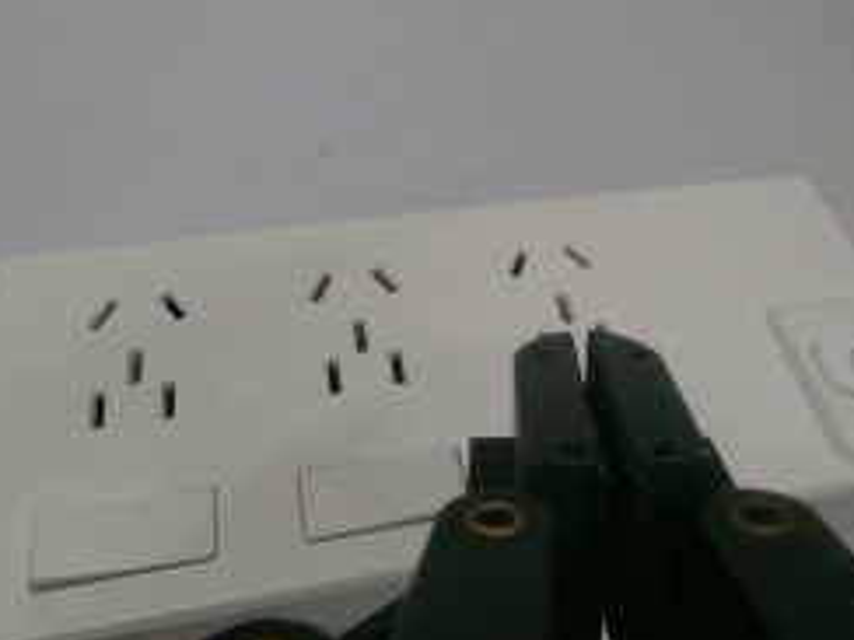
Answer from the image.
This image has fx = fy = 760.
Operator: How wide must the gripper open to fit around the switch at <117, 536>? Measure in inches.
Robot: 0.5 in
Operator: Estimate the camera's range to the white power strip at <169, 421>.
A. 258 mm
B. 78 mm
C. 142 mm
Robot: C
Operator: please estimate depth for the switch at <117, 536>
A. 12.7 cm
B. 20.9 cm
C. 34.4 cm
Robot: A
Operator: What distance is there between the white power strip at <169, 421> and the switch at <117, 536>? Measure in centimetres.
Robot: 2.3 cm
